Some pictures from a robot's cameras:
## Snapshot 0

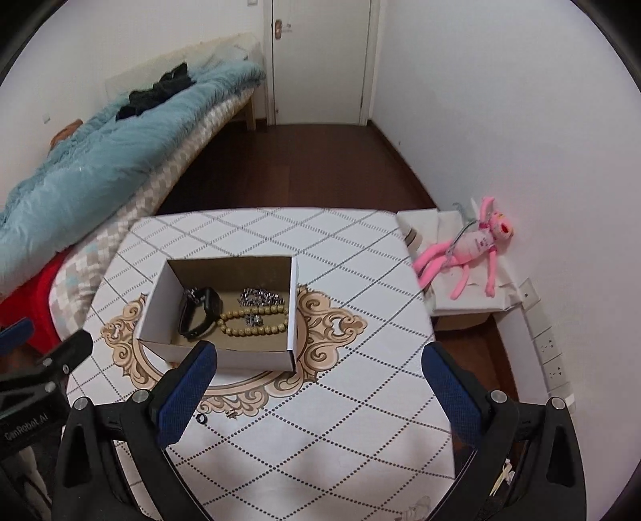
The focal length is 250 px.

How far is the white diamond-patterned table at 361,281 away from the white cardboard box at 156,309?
around 0.277 m
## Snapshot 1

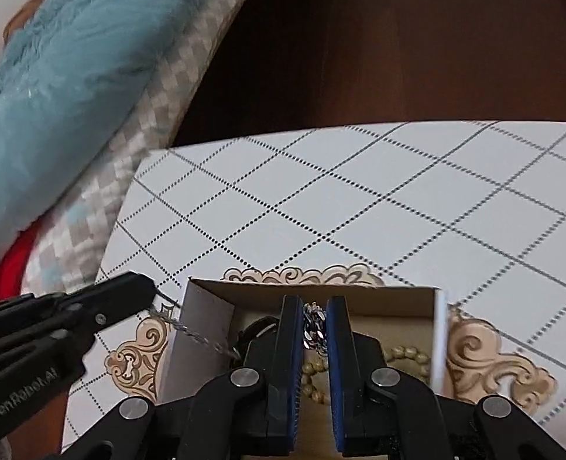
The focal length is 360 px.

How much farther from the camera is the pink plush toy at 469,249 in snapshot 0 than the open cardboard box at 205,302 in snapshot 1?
0.400 m
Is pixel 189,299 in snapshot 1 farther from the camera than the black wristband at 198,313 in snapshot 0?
no
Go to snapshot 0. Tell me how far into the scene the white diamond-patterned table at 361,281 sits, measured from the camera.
around 0.352 m
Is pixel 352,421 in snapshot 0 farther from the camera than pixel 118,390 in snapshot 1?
no
